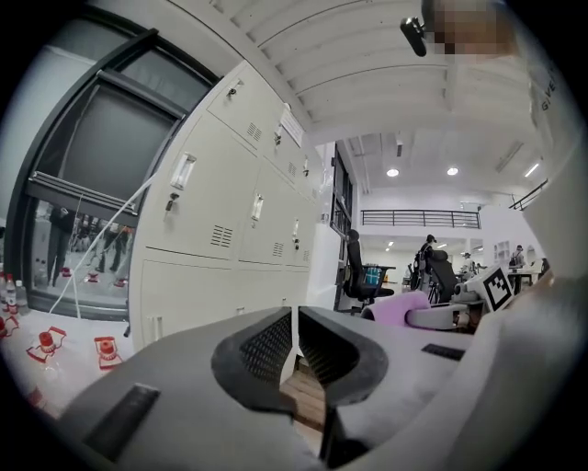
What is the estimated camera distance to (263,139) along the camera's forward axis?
1.792 feet

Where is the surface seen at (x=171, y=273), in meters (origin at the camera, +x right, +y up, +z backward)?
(-0.328, -0.104, -0.290)

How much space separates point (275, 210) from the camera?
2.099 feet

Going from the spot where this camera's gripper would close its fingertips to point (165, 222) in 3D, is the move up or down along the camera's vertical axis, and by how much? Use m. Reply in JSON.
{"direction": "up", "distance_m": 0.086}

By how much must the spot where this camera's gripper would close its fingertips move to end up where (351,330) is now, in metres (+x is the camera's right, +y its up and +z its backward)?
(0.024, 0.000, 0.045)

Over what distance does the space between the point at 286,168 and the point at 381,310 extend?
2.372 feet

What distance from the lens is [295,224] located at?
78.9cm

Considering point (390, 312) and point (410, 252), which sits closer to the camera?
point (390, 312)

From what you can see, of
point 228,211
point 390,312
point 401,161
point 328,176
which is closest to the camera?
point 390,312

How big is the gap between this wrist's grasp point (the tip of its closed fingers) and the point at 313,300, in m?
0.908

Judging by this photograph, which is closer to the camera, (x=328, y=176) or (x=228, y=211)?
(x=228, y=211)

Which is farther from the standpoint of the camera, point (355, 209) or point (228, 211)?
point (355, 209)

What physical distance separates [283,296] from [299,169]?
74.4cm

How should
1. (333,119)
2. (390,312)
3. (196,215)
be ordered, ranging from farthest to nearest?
(333,119) > (196,215) > (390,312)

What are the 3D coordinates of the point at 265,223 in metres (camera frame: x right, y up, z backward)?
(-0.125, 0.051, -0.592)

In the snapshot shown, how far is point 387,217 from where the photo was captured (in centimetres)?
576.0

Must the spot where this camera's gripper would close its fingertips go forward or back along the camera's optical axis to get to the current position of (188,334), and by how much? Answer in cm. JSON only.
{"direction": "back", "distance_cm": 5.6}

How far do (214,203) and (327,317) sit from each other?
442mm

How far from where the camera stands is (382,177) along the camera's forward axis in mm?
5346

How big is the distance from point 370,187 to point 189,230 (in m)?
7.596

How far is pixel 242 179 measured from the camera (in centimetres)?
47.6

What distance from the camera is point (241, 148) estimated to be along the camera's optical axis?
458mm

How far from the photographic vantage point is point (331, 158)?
269.7 centimetres

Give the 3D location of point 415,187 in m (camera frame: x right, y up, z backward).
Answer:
(5.758, 2.268, -5.169)

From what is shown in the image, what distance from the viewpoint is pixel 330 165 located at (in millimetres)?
2660

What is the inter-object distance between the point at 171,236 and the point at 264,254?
0.360 m

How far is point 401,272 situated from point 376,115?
7080 millimetres
